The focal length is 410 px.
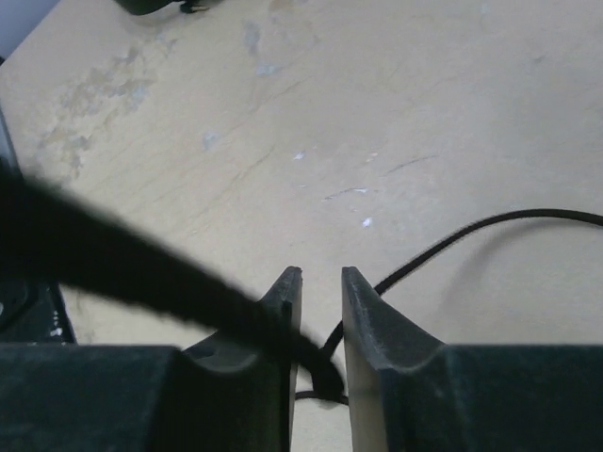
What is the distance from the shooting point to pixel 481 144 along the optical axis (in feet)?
0.756

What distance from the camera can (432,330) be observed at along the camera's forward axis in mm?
213

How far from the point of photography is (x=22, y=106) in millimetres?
468

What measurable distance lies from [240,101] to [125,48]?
0.570ft

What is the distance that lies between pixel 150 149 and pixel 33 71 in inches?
9.65

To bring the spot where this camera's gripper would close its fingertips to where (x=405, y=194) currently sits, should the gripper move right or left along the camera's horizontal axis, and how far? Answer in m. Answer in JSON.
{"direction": "right", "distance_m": 0.055}

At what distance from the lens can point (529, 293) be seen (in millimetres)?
198

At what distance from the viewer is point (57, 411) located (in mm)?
31

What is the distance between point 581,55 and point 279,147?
19.2 cm

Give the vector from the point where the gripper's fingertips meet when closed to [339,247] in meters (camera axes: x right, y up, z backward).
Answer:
(0.016, 0.005, -0.102)

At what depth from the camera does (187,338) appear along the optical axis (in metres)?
0.282

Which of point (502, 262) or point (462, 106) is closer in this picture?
point (502, 262)

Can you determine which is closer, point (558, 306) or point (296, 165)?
point (558, 306)

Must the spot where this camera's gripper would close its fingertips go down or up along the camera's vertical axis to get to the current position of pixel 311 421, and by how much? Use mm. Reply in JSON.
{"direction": "down", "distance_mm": 92}

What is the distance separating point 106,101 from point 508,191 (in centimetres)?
36.5

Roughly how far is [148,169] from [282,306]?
0.930 ft

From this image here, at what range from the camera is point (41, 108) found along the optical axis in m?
0.450

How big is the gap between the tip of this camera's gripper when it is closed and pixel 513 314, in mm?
114

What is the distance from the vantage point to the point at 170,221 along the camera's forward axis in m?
0.319

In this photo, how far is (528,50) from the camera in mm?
234

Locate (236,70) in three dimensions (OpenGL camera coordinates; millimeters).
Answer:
(-53, 126, -337)

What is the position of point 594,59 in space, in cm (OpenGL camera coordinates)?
(16.2, 9.2, -21.6)

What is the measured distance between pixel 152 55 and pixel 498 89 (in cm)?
31.1

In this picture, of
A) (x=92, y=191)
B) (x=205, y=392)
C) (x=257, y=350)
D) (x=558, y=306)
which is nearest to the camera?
(x=205, y=392)

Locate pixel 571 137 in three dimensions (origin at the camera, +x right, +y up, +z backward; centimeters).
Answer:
(14.4, 4.8, -21.0)

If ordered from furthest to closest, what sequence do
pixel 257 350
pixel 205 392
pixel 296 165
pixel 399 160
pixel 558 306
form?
pixel 296 165
pixel 399 160
pixel 558 306
pixel 257 350
pixel 205 392

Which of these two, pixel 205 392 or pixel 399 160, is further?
pixel 399 160
